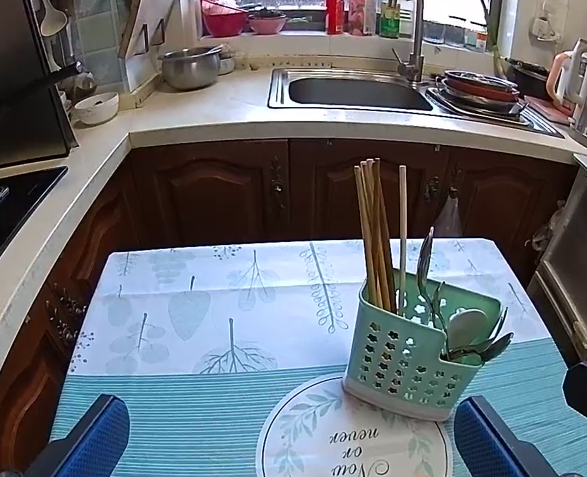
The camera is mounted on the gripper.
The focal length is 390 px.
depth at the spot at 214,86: 105.9 cm
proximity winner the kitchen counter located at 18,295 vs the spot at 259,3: The kitchen counter located at 18,295
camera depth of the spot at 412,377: 33.9 cm
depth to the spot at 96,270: 67.5 cm
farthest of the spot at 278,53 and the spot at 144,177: The spot at 278,53
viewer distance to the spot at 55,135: 67.5 cm
